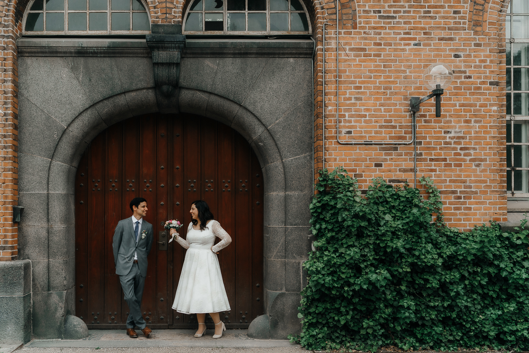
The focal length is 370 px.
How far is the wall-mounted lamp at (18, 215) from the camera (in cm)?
467.6
